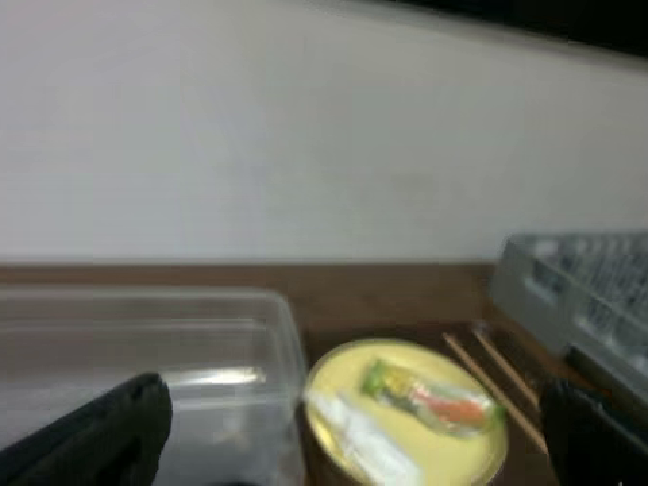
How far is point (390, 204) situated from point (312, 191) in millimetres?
130

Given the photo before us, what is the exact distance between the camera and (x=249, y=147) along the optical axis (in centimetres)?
59.5

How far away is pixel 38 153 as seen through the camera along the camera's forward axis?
21.16 inches

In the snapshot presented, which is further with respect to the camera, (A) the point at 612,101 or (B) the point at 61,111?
(A) the point at 612,101

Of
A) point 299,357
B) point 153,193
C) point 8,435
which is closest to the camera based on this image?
point 299,357

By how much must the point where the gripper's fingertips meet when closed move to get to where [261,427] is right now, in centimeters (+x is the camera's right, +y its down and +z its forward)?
(-5.0, 9.6, 21.7)

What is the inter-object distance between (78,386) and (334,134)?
0.42 m

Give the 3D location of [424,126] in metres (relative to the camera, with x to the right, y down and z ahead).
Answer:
(0.150, -0.174, 0.645)

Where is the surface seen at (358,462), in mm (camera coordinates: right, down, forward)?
(28, 174, 345)

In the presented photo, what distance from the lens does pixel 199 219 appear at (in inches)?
24.38

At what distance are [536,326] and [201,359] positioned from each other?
431 mm

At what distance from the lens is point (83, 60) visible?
0.51 metres

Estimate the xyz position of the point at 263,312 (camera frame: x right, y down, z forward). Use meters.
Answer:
(-0.054, 0.063, 0.405)

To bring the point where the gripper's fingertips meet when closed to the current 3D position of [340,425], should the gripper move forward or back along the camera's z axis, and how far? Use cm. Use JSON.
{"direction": "forward", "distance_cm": 27.1}

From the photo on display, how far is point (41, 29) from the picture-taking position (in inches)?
19.19

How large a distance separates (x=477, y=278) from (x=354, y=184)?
0.844 ft

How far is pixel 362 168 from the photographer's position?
0.65 m

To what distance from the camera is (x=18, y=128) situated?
0.52 metres

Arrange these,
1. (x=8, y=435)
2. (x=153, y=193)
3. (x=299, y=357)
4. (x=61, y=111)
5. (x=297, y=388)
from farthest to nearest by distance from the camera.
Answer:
(x=153, y=193) > (x=61, y=111) > (x=8, y=435) > (x=299, y=357) > (x=297, y=388)

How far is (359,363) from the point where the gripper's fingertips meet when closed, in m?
0.39

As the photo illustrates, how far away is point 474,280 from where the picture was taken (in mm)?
699

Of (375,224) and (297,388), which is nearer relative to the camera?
(297,388)

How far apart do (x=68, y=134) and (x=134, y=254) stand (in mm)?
171

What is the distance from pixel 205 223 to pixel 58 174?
0.596 feet

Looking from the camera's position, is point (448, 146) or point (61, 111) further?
point (448, 146)

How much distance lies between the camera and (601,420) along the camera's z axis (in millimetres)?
75

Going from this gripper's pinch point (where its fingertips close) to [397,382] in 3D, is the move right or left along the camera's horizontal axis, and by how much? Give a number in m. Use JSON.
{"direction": "right", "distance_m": 0.070}
